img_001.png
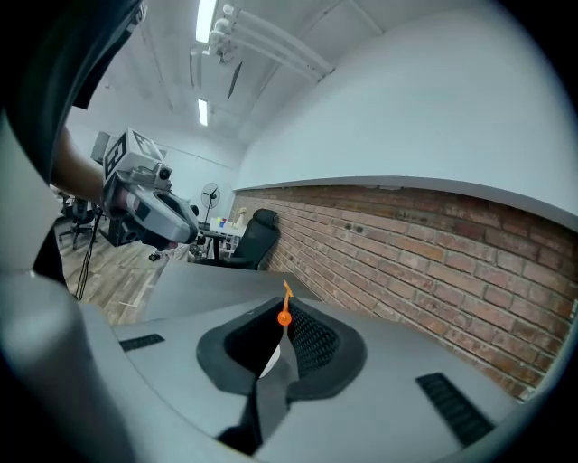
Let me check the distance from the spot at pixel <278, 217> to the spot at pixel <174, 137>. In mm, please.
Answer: The distance is about 4431 mm.
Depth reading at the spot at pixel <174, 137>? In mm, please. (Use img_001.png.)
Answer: The depth is 2817 mm.
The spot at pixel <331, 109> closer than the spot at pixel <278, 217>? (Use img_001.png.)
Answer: yep
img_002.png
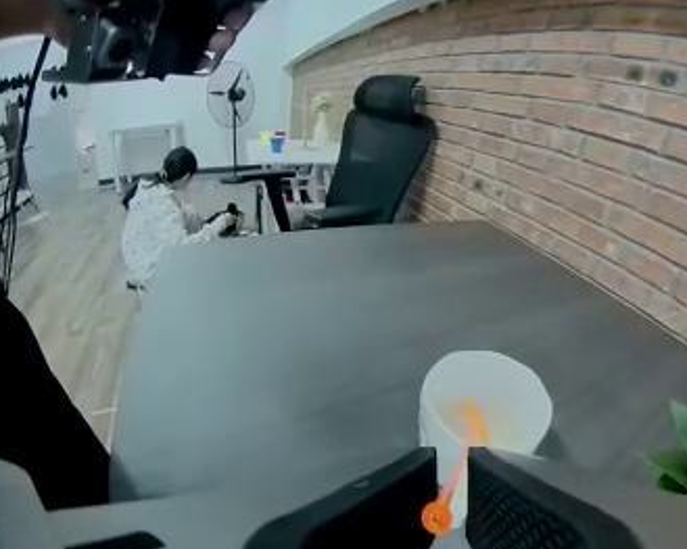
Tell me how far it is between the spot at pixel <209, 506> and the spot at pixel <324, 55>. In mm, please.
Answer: ~2826 mm
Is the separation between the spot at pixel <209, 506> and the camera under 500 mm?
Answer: yep
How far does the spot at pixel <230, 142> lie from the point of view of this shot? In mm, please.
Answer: That's 3913 mm.
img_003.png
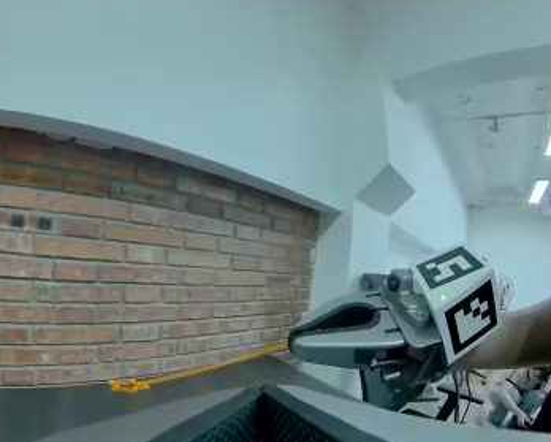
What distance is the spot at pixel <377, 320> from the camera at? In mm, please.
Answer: Roughly 205 mm.
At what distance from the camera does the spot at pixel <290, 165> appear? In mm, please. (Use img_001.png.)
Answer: Looks like 1119 mm.
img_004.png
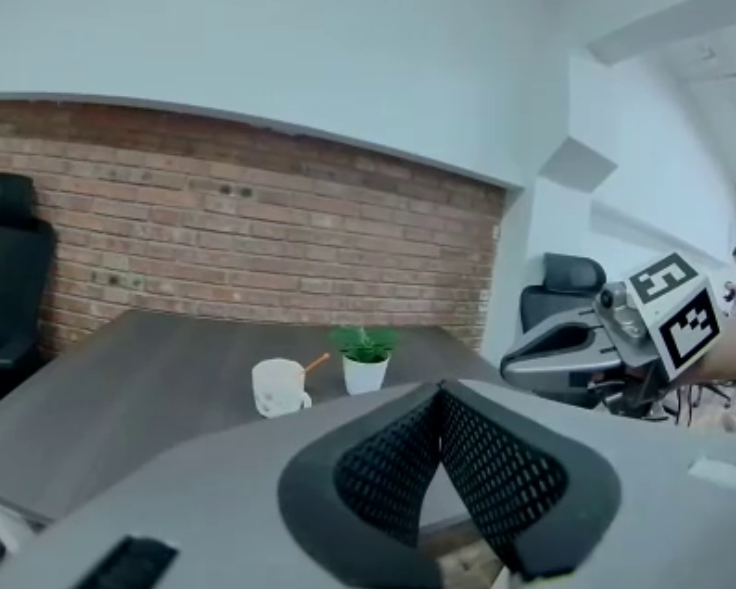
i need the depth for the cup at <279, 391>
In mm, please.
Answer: Somewhere near 543 mm.
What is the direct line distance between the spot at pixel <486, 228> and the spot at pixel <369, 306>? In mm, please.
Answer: roughly 625 mm
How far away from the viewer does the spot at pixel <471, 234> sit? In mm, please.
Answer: The camera is 1146 mm from the spot at pixel <471, 234>.
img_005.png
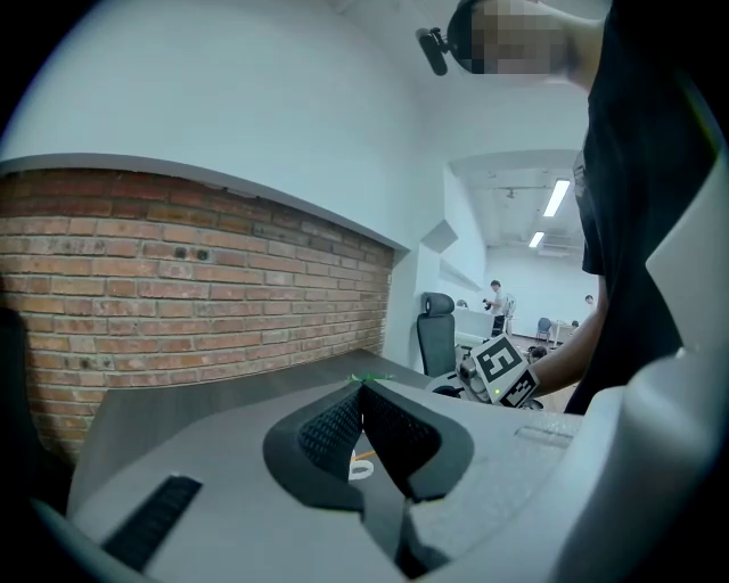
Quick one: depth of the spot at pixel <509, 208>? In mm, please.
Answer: Around 2738 mm.
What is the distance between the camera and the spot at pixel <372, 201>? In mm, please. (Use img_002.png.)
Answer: The depth is 1223 mm.
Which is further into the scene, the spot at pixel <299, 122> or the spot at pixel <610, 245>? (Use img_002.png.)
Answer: The spot at pixel <299, 122> is further away.
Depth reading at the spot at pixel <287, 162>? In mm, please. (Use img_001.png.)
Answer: The camera is 1181 mm from the spot at pixel <287, 162>.
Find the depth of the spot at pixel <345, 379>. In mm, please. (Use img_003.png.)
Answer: 932 mm, roughly.
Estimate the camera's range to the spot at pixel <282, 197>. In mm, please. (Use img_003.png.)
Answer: Somewhere near 1032 mm.
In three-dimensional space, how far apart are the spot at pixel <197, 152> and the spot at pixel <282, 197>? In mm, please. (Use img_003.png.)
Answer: Just about 472 mm.
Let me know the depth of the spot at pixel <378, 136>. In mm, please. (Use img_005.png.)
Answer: 766 mm or so.
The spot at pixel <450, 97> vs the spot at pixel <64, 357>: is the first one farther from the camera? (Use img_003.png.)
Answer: yep
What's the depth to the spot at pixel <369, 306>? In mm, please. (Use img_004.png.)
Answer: About 1118 mm.
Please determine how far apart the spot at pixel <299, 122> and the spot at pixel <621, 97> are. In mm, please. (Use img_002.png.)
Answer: approx 3258 mm
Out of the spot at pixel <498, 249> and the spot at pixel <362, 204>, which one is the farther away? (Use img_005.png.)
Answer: The spot at pixel <498, 249>, by depth.
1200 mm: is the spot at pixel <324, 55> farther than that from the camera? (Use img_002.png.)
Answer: yep
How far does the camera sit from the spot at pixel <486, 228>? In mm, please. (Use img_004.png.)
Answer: I'd estimate 1157 mm.
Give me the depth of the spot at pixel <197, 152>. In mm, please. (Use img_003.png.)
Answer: I'd estimate 636 mm.
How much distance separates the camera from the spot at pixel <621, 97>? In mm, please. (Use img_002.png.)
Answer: Roughly 414 mm.
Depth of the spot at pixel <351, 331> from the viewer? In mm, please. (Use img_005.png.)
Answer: I'd say 973 mm.
